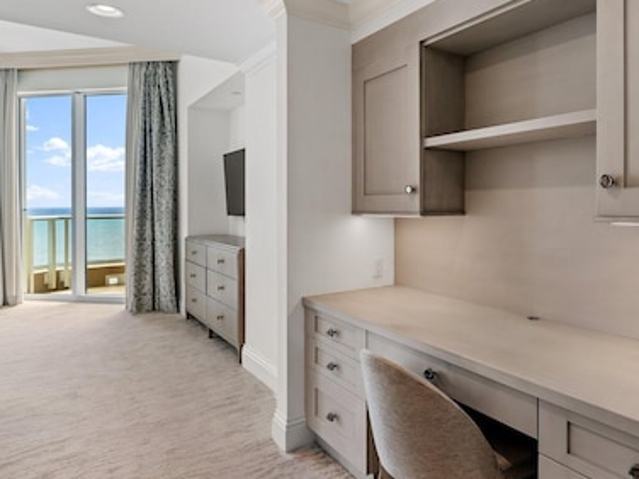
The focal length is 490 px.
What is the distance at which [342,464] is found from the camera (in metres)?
2.43

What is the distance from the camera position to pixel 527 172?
1.95m

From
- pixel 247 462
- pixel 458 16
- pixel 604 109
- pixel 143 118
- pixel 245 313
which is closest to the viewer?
pixel 604 109

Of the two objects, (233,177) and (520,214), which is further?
(233,177)

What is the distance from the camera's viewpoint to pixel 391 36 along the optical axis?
7.50ft

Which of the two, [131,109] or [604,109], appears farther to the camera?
[131,109]

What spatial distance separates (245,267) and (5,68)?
456 cm

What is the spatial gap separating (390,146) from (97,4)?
1.75 meters

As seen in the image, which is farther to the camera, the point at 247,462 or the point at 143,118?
the point at 143,118

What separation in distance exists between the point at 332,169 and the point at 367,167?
20cm

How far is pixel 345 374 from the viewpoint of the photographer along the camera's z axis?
2227mm

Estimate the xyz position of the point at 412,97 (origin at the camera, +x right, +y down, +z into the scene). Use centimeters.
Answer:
(43, -66, 217)

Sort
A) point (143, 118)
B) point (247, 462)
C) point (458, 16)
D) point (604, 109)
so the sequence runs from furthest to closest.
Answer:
point (143, 118)
point (247, 462)
point (458, 16)
point (604, 109)

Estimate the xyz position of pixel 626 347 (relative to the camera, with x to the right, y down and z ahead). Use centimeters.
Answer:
(102, 36, 150)

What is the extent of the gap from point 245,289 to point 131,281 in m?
2.46

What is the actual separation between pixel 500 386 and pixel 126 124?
18.5ft

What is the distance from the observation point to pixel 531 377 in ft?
4.27

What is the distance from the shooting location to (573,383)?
1.24m

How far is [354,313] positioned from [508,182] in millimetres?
898

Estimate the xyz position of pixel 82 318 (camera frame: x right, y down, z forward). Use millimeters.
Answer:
(-2475, 827, 5694)

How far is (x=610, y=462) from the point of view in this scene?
3.65 feet

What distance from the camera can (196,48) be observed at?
343cm

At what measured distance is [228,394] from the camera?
345cm
